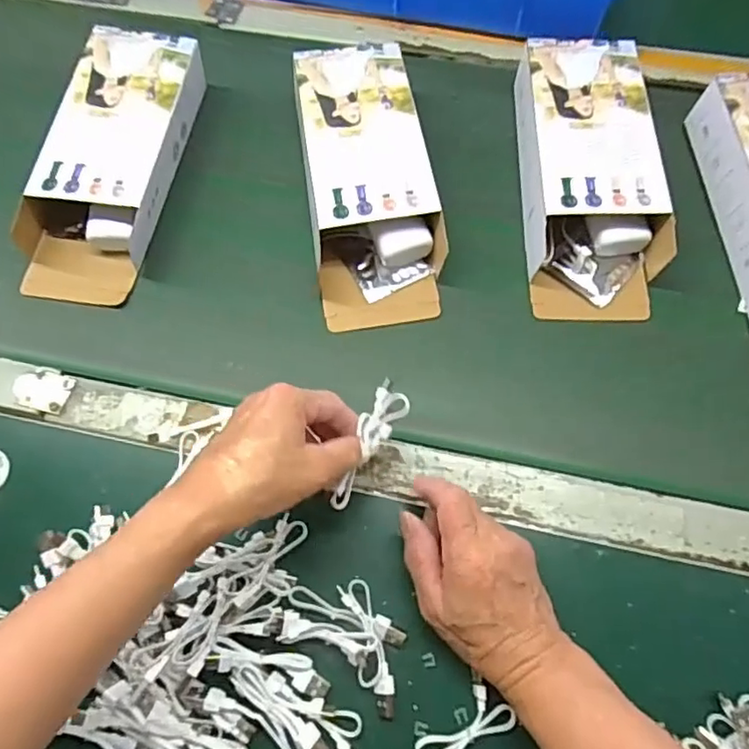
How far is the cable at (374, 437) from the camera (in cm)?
38.8
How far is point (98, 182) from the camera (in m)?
0.49
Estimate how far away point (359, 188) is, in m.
0.48
